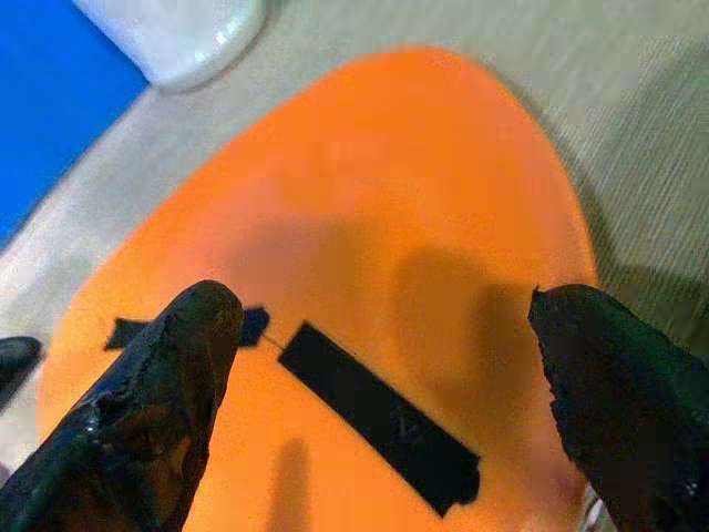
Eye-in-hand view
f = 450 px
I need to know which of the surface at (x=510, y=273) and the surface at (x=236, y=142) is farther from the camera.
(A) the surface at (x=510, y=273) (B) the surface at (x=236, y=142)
(B)
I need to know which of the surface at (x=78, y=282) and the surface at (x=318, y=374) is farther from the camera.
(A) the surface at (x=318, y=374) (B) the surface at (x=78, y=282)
(B)
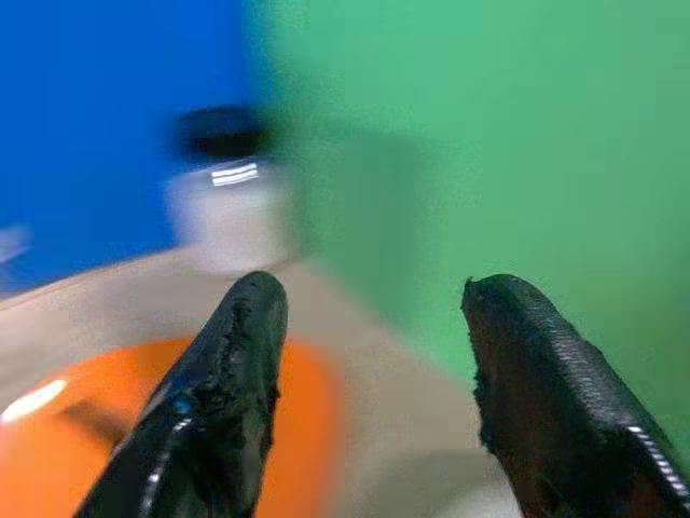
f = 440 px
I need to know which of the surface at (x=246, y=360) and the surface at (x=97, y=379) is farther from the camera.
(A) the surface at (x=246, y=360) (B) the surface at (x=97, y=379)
(B)
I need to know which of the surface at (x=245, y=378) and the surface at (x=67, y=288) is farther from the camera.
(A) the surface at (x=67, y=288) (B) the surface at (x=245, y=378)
(A)
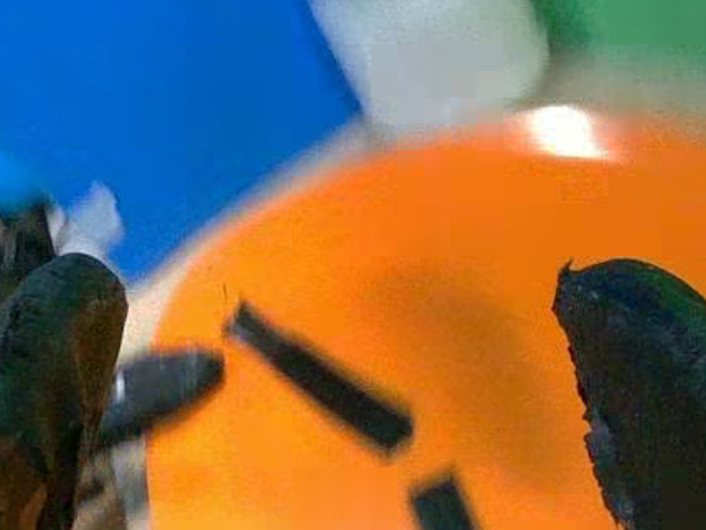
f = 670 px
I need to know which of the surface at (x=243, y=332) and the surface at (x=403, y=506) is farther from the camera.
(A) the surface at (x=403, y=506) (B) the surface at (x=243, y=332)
(B)
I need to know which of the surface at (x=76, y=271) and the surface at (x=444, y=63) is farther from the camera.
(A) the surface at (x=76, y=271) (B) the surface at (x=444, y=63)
(B)
